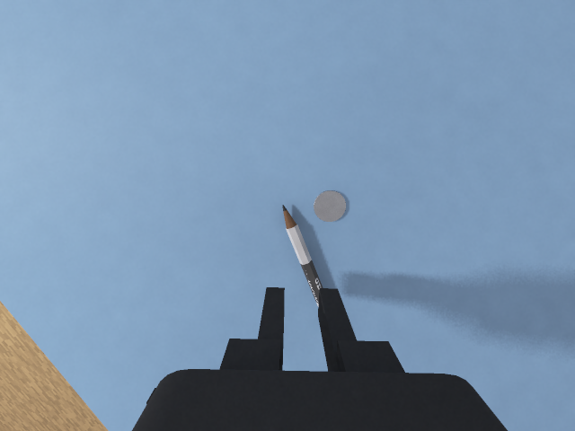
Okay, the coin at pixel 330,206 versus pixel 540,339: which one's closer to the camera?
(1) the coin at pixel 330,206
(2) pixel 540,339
1
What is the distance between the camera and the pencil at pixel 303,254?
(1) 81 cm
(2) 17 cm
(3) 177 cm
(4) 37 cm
2
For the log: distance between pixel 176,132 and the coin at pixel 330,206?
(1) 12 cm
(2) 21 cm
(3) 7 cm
1
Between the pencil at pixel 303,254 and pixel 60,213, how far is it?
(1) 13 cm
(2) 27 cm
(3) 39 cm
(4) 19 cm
4
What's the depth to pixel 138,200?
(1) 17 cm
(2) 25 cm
1
